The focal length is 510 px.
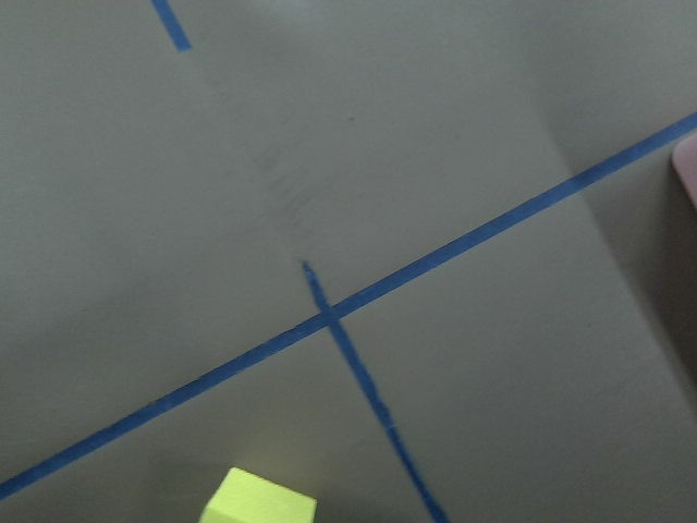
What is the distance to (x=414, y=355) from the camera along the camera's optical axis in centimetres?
33.6

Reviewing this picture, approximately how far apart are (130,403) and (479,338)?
237 mm

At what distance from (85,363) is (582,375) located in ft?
1.084

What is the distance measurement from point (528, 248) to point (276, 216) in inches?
6.69

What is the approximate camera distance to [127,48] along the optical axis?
345mm

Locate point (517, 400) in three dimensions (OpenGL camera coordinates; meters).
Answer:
(0.111, -0.090, -0.334)

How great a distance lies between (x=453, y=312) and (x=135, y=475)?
9.36 inches

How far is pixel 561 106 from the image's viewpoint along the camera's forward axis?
340 millimetres

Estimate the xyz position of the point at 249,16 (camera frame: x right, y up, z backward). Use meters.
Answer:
(-0.067, 0.169, -0.345)

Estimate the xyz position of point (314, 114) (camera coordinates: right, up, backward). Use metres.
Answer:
(-0.024, 0.101, -0.342)

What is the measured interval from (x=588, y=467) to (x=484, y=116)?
9.55 inches

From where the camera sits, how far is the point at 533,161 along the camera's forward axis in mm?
339

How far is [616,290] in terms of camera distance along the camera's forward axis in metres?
0.335

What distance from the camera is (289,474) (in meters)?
0.335

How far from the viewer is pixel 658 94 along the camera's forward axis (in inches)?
13.35

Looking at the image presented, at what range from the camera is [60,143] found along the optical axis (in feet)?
1.127

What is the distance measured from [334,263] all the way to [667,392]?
23.5 centimetres

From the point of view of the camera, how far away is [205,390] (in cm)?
33.8
